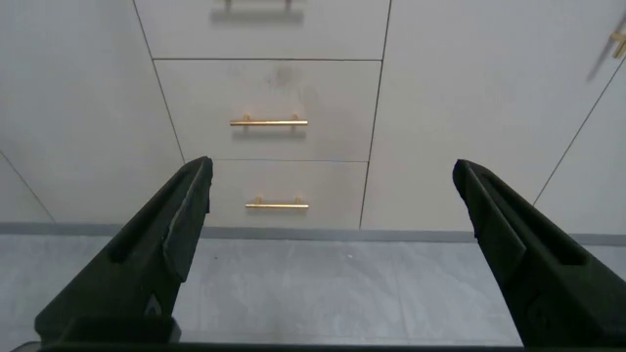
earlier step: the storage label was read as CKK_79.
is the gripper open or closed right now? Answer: the gripper is open.
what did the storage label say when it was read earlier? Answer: it said CKK_79
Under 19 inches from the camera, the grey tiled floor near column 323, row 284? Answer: nope
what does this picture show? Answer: a pair of black gripper fingers in front of white cabinets and drawers with gold handles, above a grey floor.
